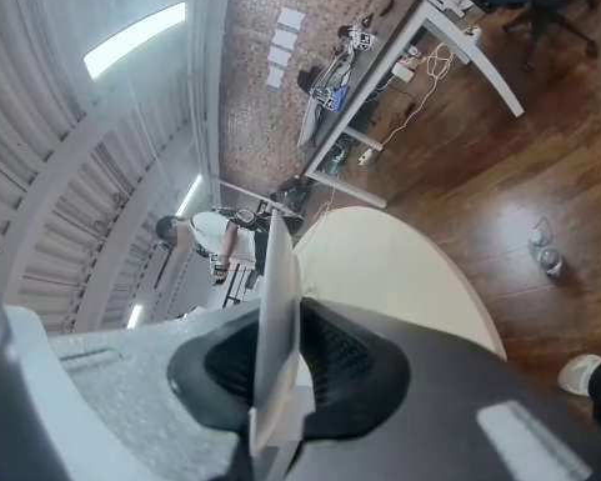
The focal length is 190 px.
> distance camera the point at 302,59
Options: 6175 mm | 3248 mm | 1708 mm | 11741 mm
1708 mm
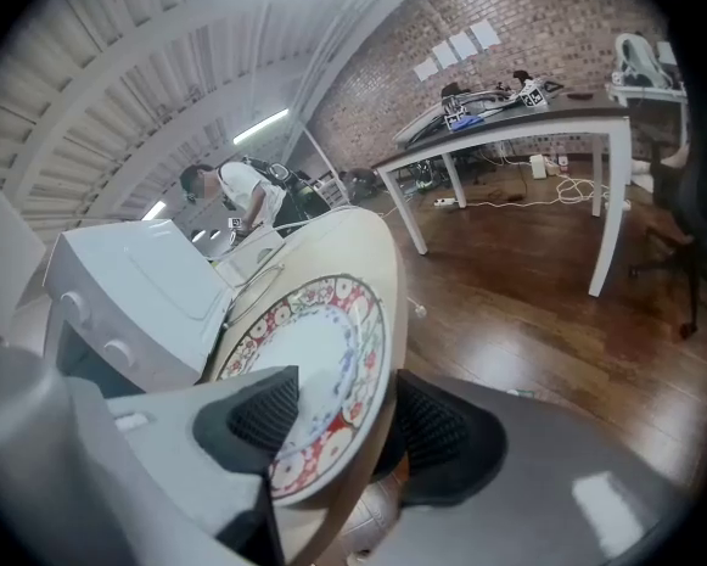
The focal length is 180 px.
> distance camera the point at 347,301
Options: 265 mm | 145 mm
145 mm
